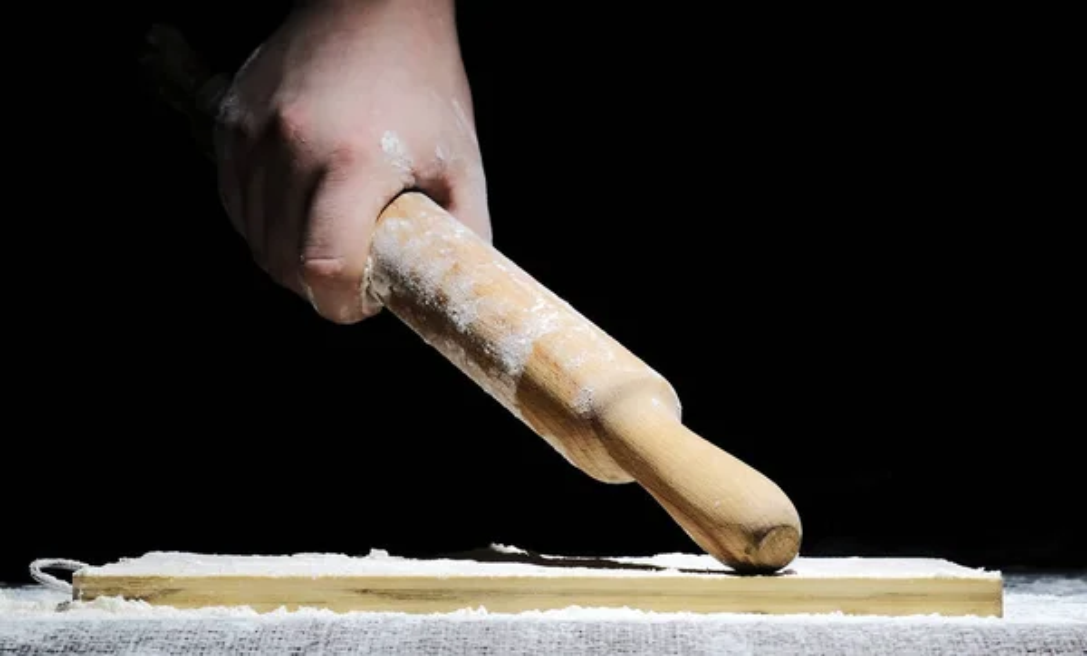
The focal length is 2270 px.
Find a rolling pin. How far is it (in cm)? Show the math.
Pixel: (553, 368)
Edge pixels: (151, 42), (792, 559)
Apparent size = √((792 - 151)² + (559 - 42)²) = 824 px
True size ≈ 33.1 cm
Distance from the camera = focal length · true size / apparent size = 2270 · 33.1 / 824 = 91.2 cm
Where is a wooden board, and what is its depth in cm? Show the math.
Pixel: (544, 586)
Edge pixels: (73, 578), (1000, 586)
Apparent size = √((1000 - 73)² + (586 - 578)²) = 927 px
True size ≈ 34.8 cm
Distance from the camera = focal length · true size / apparent size = 2270 · 34.8 / 927 = 85.2 cm
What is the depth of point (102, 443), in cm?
130.6
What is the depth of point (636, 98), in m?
1.27
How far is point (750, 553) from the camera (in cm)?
86.1
